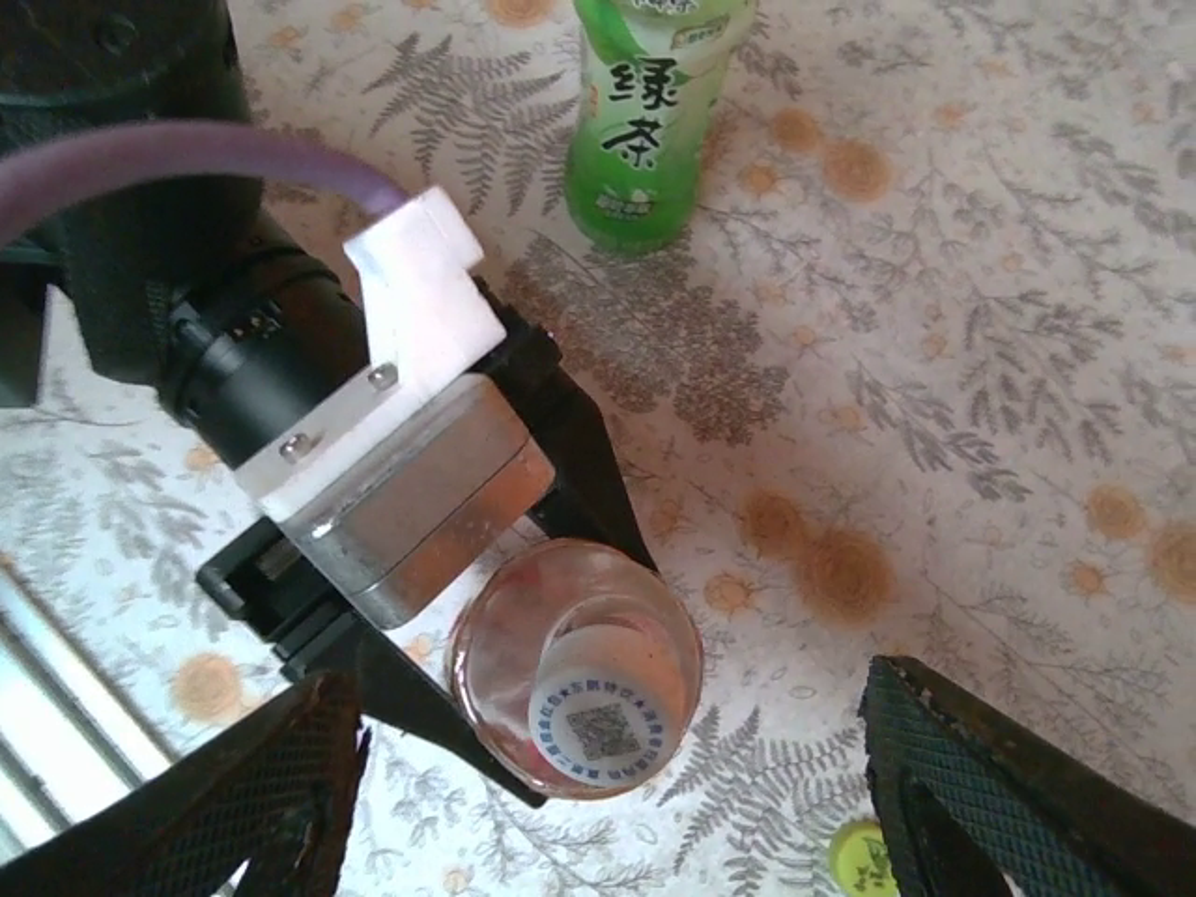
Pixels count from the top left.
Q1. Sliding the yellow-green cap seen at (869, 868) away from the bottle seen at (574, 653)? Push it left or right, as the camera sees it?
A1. Right

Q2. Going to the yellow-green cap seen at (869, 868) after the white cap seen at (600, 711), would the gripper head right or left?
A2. Right

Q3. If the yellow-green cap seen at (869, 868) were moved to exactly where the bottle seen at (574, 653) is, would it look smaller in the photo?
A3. No

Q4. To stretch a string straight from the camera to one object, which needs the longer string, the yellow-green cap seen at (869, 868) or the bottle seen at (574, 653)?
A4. The yellow-green cap

